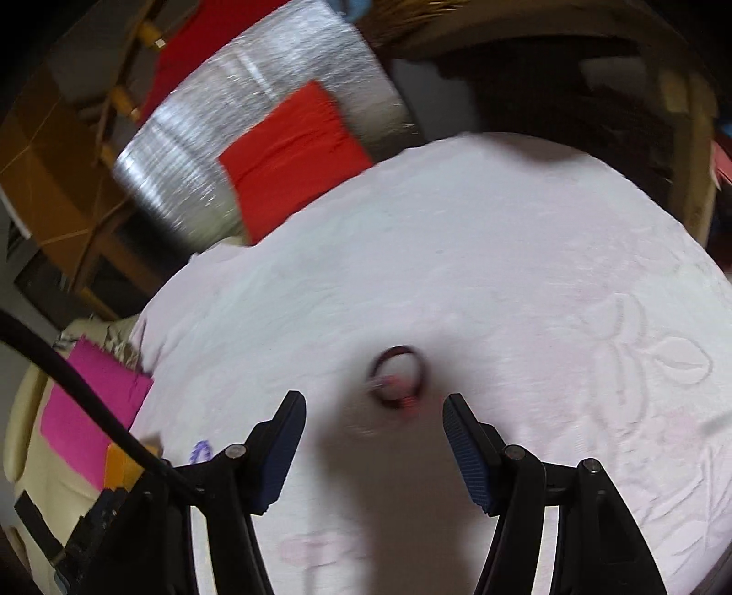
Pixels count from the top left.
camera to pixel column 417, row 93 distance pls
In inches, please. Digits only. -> 26.2
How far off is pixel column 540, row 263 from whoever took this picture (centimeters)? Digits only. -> 20.7
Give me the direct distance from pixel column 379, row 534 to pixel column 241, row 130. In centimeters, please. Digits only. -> 102.1
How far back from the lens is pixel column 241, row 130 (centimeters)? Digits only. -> 68.1
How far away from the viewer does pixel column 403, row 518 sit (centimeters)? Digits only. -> 14.9
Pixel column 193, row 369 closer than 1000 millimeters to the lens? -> yes
